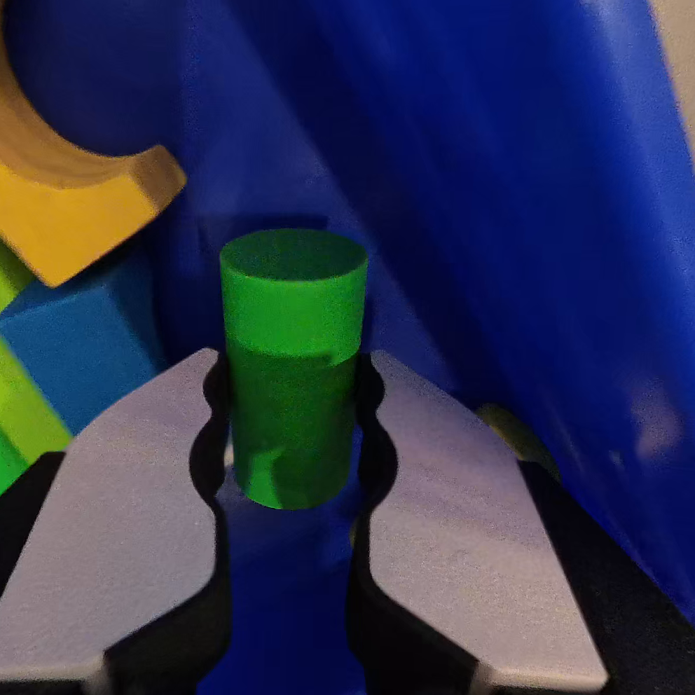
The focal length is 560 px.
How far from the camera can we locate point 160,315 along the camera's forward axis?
0.154m

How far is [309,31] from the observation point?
0.413ft

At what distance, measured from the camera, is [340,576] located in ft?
0.671

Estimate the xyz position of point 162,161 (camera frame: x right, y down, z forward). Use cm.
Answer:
(-4.2, -4.1, 12.6)

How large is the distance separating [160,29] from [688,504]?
0.428 feet

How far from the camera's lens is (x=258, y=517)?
19.5 cm

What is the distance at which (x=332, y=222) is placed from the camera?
146 mm

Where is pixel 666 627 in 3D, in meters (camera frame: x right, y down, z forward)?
(0.038, 0.034, 0.069)

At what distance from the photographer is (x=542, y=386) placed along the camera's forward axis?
0.399ft

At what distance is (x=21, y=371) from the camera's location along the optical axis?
0.464ft

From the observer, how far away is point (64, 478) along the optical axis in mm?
83

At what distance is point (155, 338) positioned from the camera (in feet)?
0.439

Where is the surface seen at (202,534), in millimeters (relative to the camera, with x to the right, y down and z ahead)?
(-21, 26, 75)
